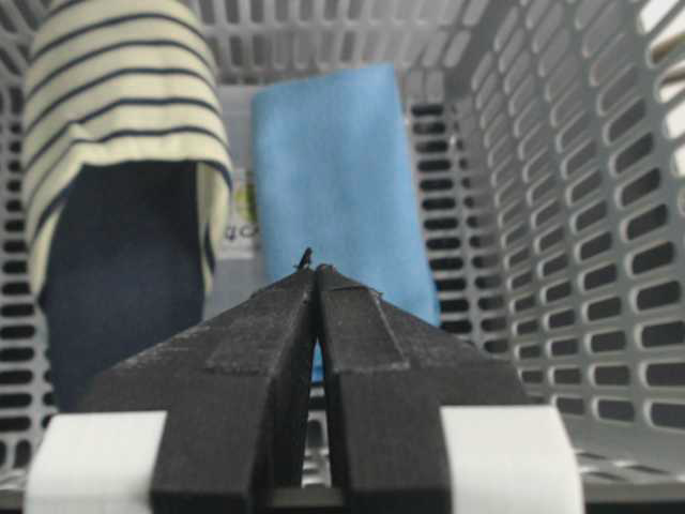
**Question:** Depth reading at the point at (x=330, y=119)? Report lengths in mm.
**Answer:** 348

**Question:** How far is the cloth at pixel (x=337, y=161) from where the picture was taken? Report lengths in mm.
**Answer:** 345

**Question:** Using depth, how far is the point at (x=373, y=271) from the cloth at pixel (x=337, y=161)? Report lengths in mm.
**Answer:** 60

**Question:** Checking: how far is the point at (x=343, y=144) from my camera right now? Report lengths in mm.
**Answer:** 346

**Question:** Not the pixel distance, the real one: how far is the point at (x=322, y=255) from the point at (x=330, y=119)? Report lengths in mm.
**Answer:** 71

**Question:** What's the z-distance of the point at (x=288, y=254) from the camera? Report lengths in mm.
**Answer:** 334

